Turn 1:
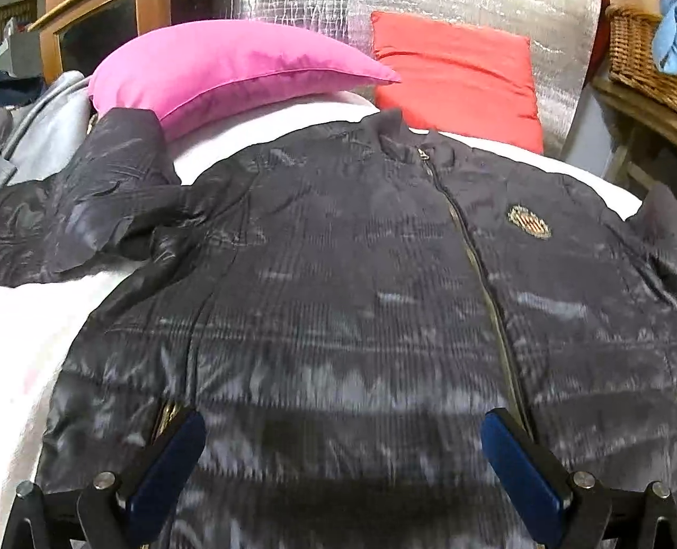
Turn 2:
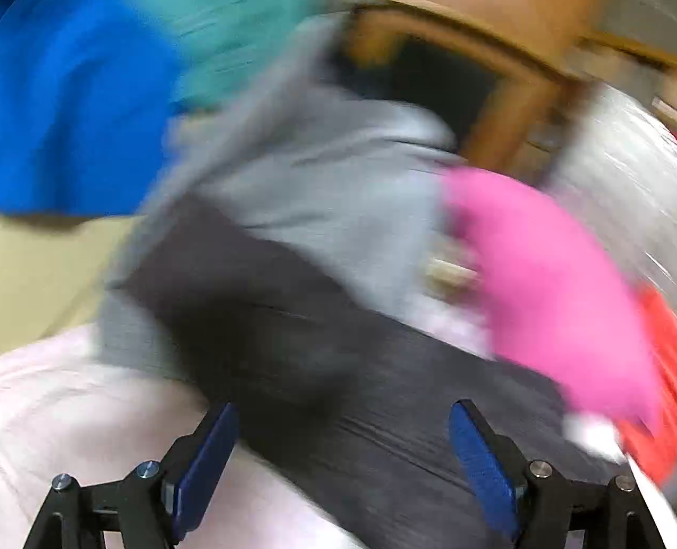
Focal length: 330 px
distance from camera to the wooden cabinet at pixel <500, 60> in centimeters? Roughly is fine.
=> 46cm
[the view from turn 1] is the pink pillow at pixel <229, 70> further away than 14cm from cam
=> yes
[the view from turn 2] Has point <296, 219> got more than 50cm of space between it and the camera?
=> no
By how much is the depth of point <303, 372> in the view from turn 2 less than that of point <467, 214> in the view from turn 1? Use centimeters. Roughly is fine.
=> 7cm
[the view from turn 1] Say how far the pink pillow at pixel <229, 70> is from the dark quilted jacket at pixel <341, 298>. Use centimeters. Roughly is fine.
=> 31cm
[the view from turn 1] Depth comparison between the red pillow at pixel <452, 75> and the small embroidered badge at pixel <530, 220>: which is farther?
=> the red pillow
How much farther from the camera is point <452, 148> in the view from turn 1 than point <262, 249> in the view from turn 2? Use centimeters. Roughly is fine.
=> 15cm
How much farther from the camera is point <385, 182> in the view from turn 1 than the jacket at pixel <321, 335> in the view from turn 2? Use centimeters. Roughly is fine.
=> 9cm
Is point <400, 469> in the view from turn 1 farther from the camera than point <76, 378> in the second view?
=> no
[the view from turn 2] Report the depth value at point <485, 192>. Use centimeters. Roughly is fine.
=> 32cm
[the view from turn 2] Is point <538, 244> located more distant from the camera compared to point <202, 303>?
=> yes
